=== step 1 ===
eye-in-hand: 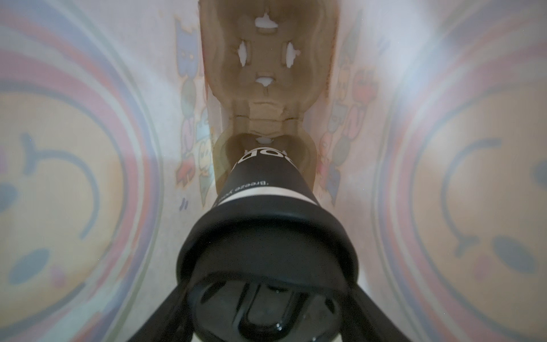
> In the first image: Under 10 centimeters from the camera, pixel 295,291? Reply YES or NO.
YES
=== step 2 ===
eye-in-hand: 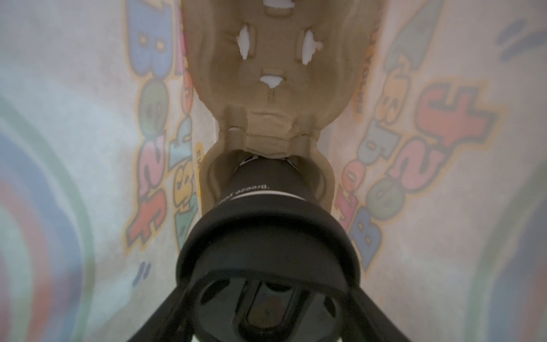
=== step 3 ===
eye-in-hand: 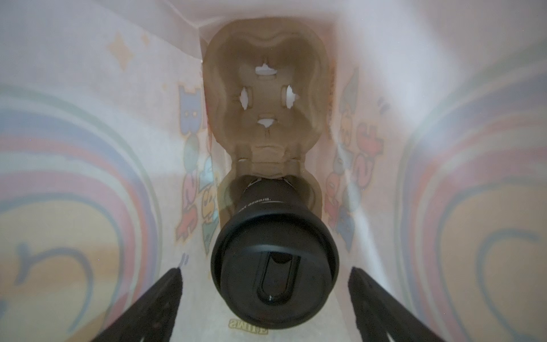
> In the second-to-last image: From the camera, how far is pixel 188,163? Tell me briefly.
The distance from the camera to pixel 188,163 is 16.5 centimeters.
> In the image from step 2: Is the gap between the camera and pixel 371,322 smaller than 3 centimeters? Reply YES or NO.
NO
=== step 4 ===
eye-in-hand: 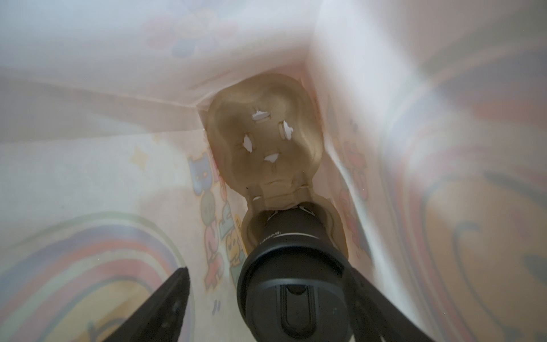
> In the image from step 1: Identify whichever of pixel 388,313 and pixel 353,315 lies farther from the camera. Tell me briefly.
Between pixel 388,313 and pixel 353,315, the more distant from the lens is pixel 388,313.
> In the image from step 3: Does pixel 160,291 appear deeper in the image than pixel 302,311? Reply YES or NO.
NO
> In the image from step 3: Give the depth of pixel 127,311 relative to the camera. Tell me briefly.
The z-distance from the camera to pixel 127,311 is 6.6 centimeters.
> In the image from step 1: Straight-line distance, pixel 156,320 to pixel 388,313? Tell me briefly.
Taking depth into account, pixel 156,320 and pixel 388,313 are 11.3 centimeters apart.
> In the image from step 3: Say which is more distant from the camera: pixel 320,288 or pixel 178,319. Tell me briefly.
Of the pair pixel 320,288 and pixel 178,319, the one farther out is pixel 178,319.
